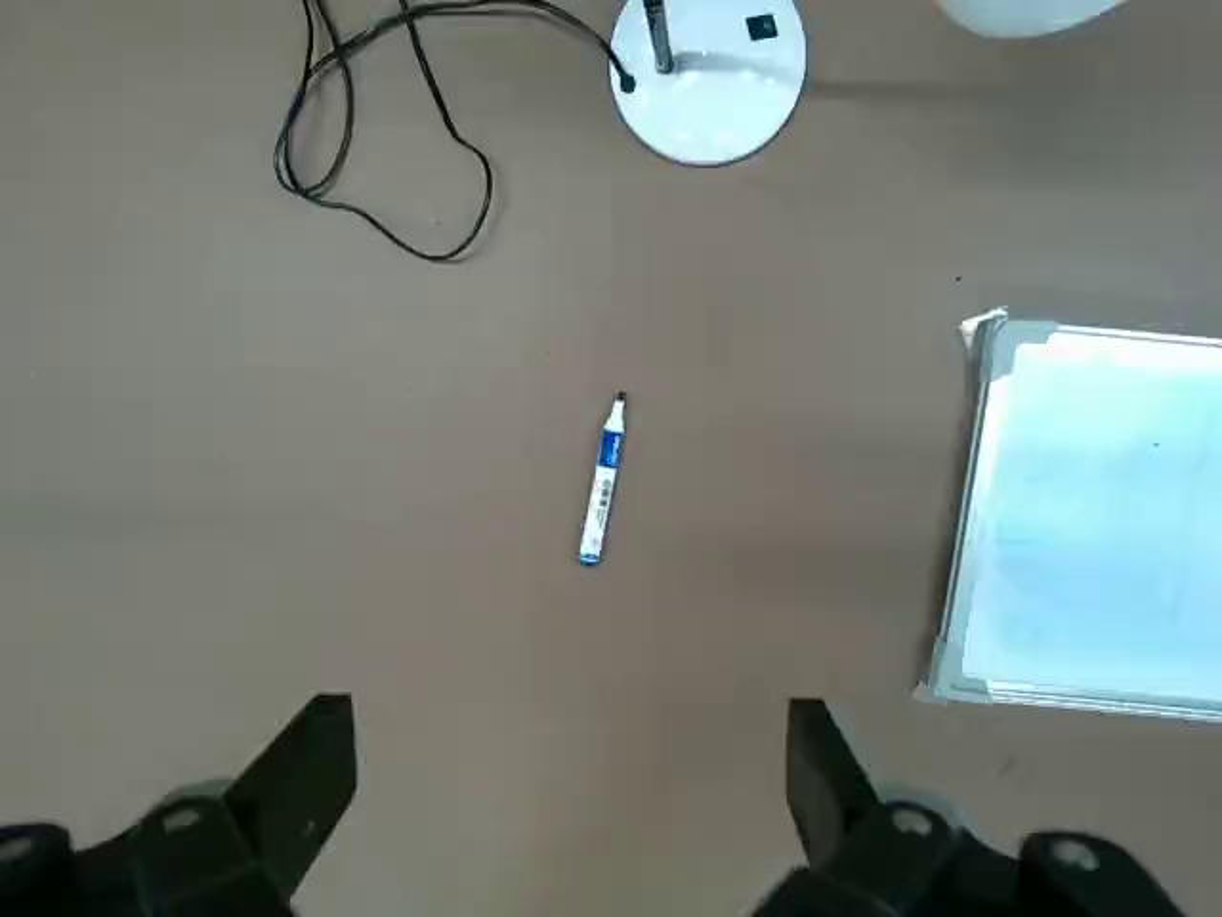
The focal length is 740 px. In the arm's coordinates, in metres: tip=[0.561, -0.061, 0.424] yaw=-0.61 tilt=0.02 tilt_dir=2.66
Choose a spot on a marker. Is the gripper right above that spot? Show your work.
Marker: pixel (604, 480)
Spot straight below the gripper: (623, 463)
Offset right in the image ≈ -0.014 m
Offset up in the image ≈ -0.012 m
Image right, in the arm's axes = (cos(yaw), sin(yaw)) = (cos(-0.61), sin(-0.61)) = (0.820, -0.573)
Image up, in the arm's axes = (-sin(yaw), cos(yaw)) = (0.573, 0.820)
Move = offset right · image right + offset up · image up = -0.014 · (0.820, -0.573) + (-0.012) · (0.573, 0.820) = (-0.018, -0.002) m
New position = tip + move = (0.561, -0.061) + (-0.018, -0.002) = (0.543, -0.063) m
Distance to move = √((-0.018)² + (-0.002)²) = 0.018 m
Lined up (within 0.02 m)? 0.018 < 0.02, so yes
